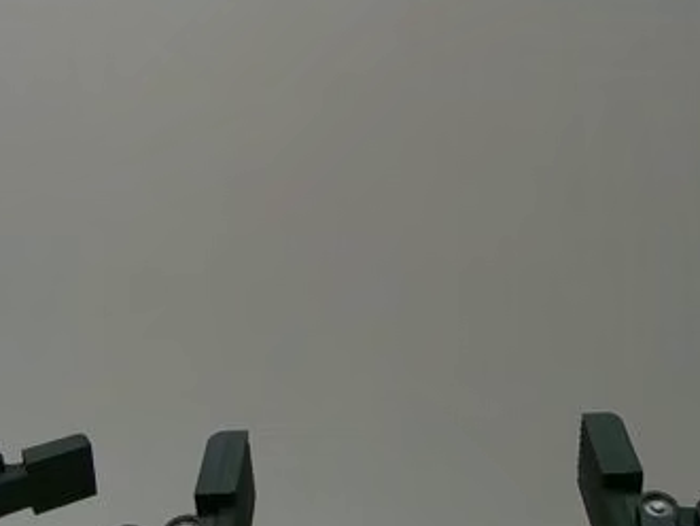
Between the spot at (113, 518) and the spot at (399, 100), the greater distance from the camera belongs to the spot at (113, 518).
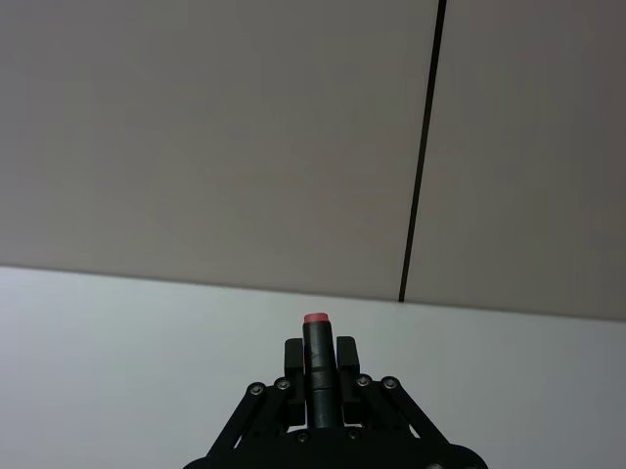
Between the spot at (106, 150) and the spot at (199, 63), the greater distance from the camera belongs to the spot at (106, 150).
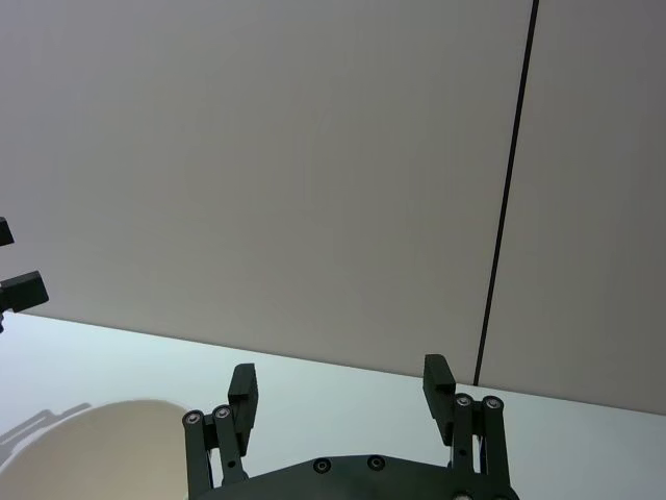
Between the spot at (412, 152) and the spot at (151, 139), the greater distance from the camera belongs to the spot at (151, 139).
